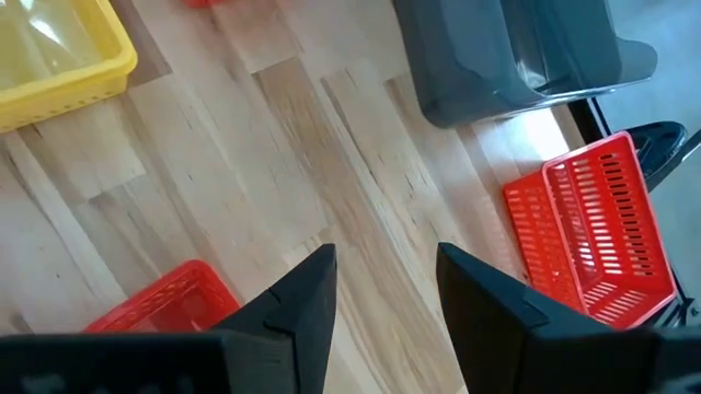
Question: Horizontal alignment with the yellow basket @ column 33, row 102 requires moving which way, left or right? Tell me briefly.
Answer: That's left.

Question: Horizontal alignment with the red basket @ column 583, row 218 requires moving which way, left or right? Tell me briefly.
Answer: That's right.

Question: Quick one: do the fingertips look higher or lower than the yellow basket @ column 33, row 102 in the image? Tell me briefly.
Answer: In the image, the fingertips appear lower than the yellow basket @ column 33, row 102.

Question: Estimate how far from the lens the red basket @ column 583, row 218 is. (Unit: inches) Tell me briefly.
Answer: About 13.8 inches from the camera.

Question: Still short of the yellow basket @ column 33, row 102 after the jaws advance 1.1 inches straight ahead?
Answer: Yep.

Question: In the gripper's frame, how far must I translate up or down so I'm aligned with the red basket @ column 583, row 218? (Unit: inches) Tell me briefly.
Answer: Move the gripper 3.4 inches down.

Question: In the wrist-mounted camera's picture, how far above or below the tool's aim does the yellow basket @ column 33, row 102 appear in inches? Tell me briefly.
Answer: A correction of 1.6 inches up.

